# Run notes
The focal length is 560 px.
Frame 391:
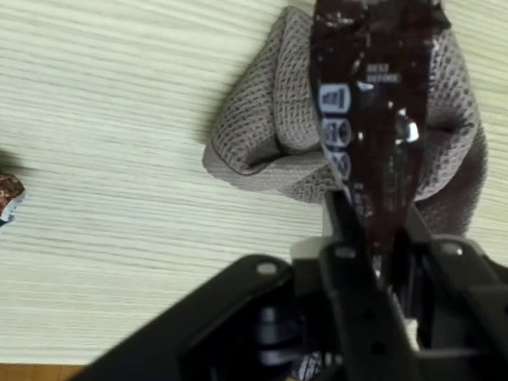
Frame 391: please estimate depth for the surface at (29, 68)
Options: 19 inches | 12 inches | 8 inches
12 inches

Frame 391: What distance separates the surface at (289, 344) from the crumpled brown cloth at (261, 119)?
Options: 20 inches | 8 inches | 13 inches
8 inches

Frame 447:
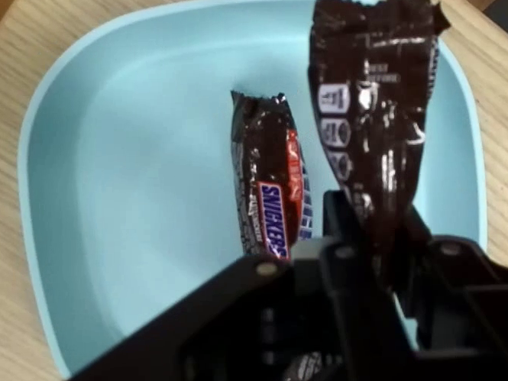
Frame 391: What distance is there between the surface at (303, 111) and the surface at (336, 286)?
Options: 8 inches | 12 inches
8 inches

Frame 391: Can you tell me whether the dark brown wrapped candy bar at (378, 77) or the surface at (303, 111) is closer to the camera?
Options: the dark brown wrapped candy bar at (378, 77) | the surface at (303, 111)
the dark brown wrapped candy bar at (378, 77)

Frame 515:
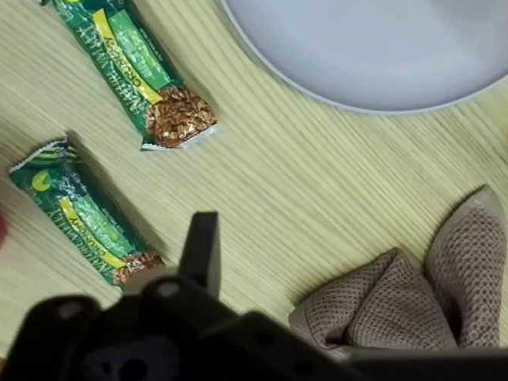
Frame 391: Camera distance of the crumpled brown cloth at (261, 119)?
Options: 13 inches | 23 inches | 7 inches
13 inches

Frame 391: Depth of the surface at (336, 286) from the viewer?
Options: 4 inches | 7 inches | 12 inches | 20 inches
4 inches

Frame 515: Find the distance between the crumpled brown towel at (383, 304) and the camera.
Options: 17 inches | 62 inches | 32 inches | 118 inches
17 inches

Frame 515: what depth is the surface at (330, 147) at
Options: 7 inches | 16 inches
16 inches

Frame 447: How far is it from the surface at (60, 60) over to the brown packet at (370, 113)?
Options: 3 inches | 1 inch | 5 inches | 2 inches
5 inches

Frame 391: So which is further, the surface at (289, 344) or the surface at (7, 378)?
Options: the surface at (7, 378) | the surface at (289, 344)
the surface at (7, 378)

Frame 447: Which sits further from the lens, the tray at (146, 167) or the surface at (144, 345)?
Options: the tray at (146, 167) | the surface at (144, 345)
the tray at (146, 167)

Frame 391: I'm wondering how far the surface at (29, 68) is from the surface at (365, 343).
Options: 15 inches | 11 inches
11 inches

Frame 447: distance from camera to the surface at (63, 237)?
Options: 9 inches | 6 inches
9 inches

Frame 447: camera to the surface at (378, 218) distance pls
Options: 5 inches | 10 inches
5 inches

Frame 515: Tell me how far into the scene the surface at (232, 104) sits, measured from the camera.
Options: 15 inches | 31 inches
15 inches

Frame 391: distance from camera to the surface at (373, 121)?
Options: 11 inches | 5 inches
5 inches

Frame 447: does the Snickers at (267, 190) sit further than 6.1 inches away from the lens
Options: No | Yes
Yes

